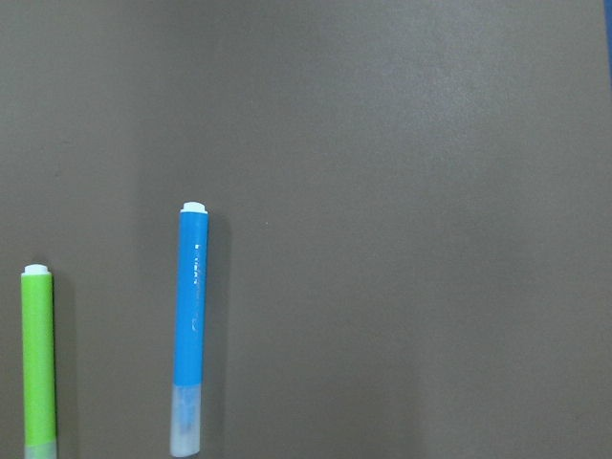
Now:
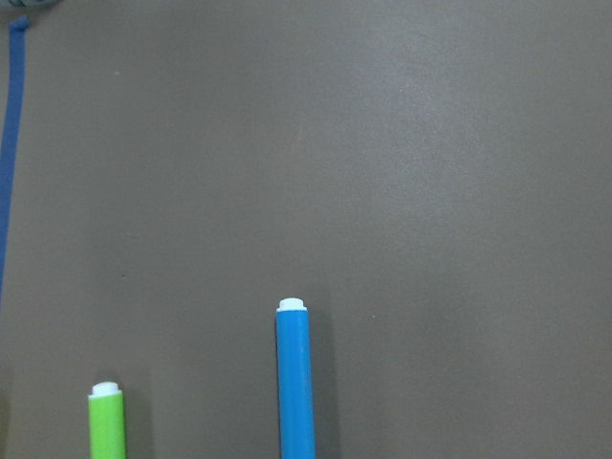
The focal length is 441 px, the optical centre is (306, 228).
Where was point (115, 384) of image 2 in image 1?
[44, 267]
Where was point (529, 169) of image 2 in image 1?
[429, 93]
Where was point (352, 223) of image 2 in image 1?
[258, 137]
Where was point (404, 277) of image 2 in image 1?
[299, 189]
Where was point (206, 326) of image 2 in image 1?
[123, 223]
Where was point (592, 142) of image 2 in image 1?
[495, 68]
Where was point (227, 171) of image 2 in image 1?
[150, 84]
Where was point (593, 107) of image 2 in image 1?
[502, 33]
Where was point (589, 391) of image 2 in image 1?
[448, 298]
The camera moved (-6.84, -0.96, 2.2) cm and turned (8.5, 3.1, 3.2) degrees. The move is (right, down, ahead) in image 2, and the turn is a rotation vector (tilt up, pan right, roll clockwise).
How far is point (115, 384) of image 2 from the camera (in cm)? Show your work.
Same point in image 1: (44, 267)
Lens distortion: small
Corrected for the turn = (44, 267) rotated by (-8.5, -3.1, -3.2) degrees = (7, 353)
Shift in x = 7 − 115 = -108 px
Pixels from centre = 7 − 306 = -299 px
Depth = (focal length × move right − pixels from centre × move ahead) ÷ shift = (441 × (-6.84) − (-299) × 2.2) ÷ (-108) = (-3016.44 − (-657.8)) ÷ (-108) = -2358.64 ÷ (-108) = 21.8 cm
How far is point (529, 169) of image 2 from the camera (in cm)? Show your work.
Same point in image 1: (429, 93)
Lens distortion: small
Corrected for the turn = (429, 93) rotated by (-8.5, -3.1, -3.2) degrees = (394, 158)
Shift in x = 394 − 529 = -135 px
Pixels from centre = 394 − 306 = 88 px
Depth = (focal length × move right − pixels from centre × move ahead) ÷ shift = (441 × (-6.84) − 88 × 2.2) ÷ (-135) = (-3016.44 − 193.6) ÷ (-135) = -3210.04 ÷ (-135) = 23.8 cm
